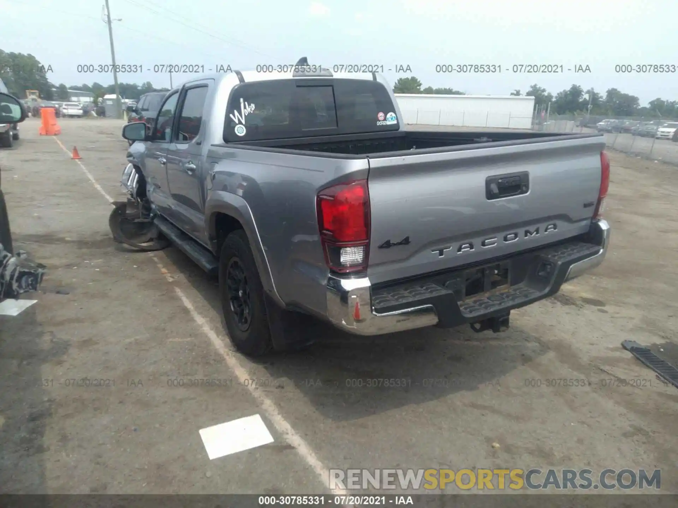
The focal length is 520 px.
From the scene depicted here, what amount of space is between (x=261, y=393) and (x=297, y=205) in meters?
1.38

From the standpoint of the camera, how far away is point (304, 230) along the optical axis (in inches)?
113

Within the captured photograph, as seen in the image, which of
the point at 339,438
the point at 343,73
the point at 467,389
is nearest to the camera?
the point at 339,438

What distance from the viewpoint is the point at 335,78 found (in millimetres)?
4750

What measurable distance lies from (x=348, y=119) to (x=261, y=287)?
2089mm

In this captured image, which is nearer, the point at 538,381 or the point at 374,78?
the point at 538,381

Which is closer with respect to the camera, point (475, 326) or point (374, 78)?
point (475, 326)

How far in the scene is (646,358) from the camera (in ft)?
13.2

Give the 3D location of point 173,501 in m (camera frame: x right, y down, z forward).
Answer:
(-0.81, 1.22, 2.57)

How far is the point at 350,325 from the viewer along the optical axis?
2.71 metres

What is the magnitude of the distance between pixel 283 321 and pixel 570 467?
6.07 ft

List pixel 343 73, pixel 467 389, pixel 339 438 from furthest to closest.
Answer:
pixel 343 73 → pixel 467 389 → pixel 339 438

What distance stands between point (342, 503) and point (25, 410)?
2.09m

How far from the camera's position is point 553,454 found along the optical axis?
294cm

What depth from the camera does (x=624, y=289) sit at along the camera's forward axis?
555 cm

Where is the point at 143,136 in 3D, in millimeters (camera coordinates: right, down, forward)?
(-2085, -1252, 5590)

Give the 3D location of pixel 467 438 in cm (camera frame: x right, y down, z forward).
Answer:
(75, 108, 305)

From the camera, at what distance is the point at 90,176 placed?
1279cm

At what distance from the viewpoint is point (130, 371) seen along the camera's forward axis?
12.3 ft

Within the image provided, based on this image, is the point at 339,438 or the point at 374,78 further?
the point at 374,78

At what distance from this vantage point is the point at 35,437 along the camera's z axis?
3.01 metres

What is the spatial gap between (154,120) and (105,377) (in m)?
3.23

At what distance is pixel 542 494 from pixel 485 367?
4.14ft
